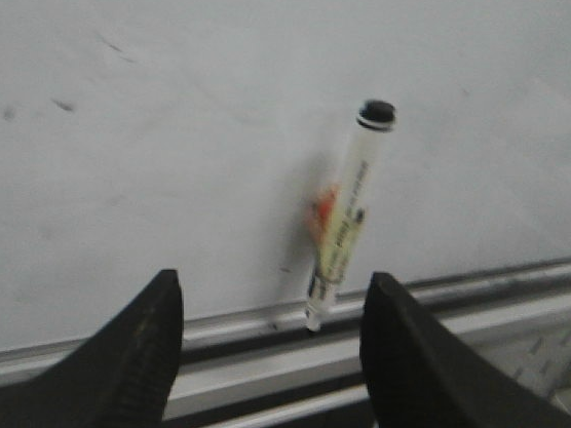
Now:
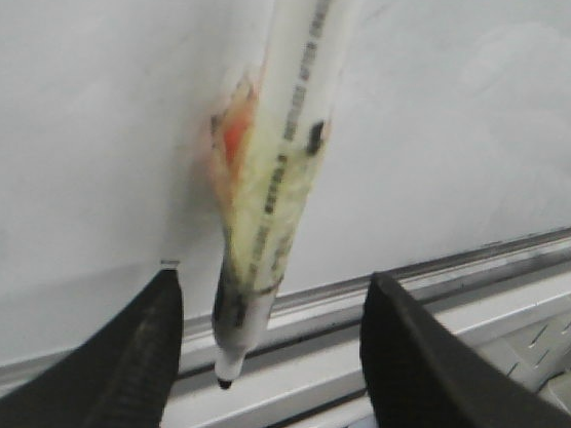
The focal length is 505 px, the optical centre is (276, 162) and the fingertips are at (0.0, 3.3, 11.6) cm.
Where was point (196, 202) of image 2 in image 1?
[302, 240]
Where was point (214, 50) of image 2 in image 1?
[316, 177]
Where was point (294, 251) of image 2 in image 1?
[349, 264]
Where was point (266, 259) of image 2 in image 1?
[336, 266]
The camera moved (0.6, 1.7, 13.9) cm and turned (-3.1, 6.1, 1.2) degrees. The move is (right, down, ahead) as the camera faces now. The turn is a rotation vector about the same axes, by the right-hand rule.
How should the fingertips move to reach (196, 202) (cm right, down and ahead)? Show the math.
Match in image 1: (302, 240)
Lens distortion: small
Corrected for the turn = (302, 240) rotated by (3.1, -6.1, -1.2) degrees = (250, 212)
Shift in x = 250 - 196 = 54 px
Pixels from centre = 250 - 276 = -26 px
Depth = (focal length * move right - pixels from centre * move ahead) / shift = (505 * 0.6 - (-26) * 13.9) / 54 = (303 - (-361.4)) / 54 = 664.4 / 54 = 12.3 cm
Right of the camera = (x - centre x) * depth / focal length = (196 - 276) * 12.3 / 505 = -1.9 cm
Down from the camera = (y - centre y) * depth / focal length = (202 - 162) * 12.3 / 505 = 1.0 cm
Offset = (right, down, depth) - fingertips = (-1.9, 1.0, 12.3) - (0.0, 3.3, 11.6) = (-1.9, -2.3, 0.7) cm
Between the fingers? no
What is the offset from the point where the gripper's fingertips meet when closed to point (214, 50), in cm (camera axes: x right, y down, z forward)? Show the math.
Match in image 1: (316, 177)
Lens distortion: small
Corrected for the turn = (316, 177) rotated by (3.1, -6.1, -1.2) degrees = (262, 149)
Shift in y = 149 - 50 = 99 px
Pixels from centre = 149 - 162 = -13 px
Depth = (focal length * move down - pixels from centre * move ahead) / shift = (505 * 1.7 - (-13) * 13.9) / 99 = (858.5 - (-180.7)) / 99 = 1039.2 / 99 = 10.5 cm
Right of the camera = (x - centre x) * depth / focal length = (214 - 276) * 10.5 / 505 = -1.3 cm
Down from the camera = (y - centre y) * depth / focal length = (50 - 162) * 10.5 / 505 = -2.3 cm
Offset = (right, down, depth) - fingertips = (-1.3, -2.3, 10.5) - (0.0, 3.3, 11.6) = (-1.3, -5.6, -1.1) cm
Between the fingers? no
